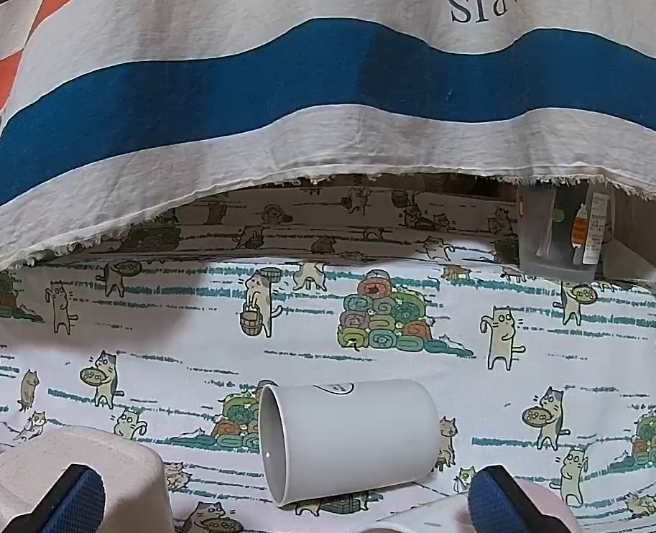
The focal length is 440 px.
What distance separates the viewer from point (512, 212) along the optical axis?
1.610 feet

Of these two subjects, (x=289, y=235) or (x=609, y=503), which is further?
(x=289, y=235)

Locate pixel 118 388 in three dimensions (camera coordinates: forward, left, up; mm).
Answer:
(360, 191, -107)

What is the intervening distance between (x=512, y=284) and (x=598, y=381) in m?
0.121

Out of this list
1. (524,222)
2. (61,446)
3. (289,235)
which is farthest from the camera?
(289,235)

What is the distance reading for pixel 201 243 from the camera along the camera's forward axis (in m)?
0.437

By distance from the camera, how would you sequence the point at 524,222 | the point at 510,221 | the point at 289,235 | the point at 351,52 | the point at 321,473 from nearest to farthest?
1. the point at 321,473
2. the point at 351,52
3. the point at 524,222
4. the point at 289,235
5. the point at 510,221

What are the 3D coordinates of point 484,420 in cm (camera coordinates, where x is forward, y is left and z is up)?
(33.3, -13.2, -12.2)

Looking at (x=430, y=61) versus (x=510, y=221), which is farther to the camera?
(x=510, y=221)

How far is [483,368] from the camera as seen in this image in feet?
1.112

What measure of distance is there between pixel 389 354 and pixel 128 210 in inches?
8.82

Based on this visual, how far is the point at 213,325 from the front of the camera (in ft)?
1.167

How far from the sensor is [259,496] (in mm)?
275

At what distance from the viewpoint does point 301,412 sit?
0.254 meters

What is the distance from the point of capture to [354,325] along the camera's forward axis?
0.348 m

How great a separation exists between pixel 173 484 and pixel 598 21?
0.480 metres

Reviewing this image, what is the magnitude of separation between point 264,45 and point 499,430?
1.161ft

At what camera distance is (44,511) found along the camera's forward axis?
0.230 feet

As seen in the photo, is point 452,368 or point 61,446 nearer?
point 61,446

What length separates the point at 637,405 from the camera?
0.330 m

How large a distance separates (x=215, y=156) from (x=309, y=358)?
17.5 cm

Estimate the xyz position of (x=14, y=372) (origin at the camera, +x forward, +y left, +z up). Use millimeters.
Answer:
(361, 321, -97)

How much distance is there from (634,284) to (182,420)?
1.431ft
